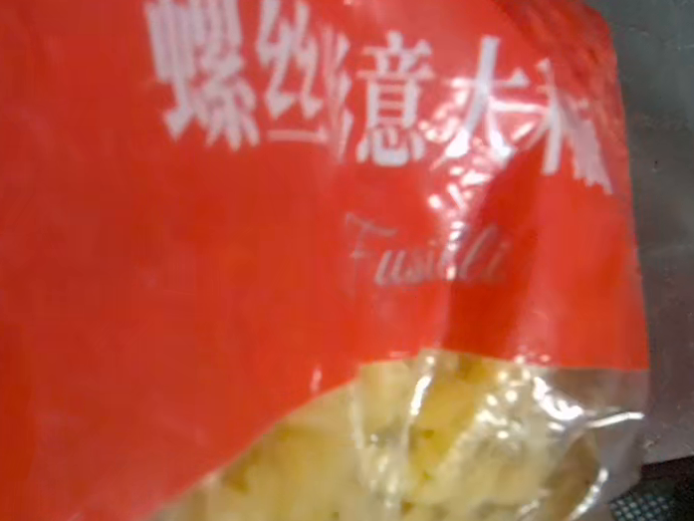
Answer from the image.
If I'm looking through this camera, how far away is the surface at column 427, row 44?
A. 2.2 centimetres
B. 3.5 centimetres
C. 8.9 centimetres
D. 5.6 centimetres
C. 8.9 centimetres
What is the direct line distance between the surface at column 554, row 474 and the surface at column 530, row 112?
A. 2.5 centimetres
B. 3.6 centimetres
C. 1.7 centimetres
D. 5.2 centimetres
D. 5.2 centimetres
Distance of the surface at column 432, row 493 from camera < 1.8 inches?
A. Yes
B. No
B. No
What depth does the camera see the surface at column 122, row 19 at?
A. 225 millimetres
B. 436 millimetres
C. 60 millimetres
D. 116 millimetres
C. 60 millimetres
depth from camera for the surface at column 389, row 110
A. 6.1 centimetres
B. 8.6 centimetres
B. 8.6 centimetres
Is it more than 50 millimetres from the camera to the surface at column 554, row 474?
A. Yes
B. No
A. Yes
